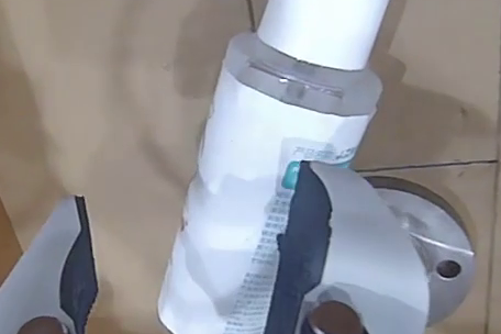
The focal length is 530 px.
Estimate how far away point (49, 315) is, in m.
0.090
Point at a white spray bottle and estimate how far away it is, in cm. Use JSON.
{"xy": [296, 90], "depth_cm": 11.4}
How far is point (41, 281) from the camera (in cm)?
9.9
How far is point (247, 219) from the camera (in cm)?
12.9
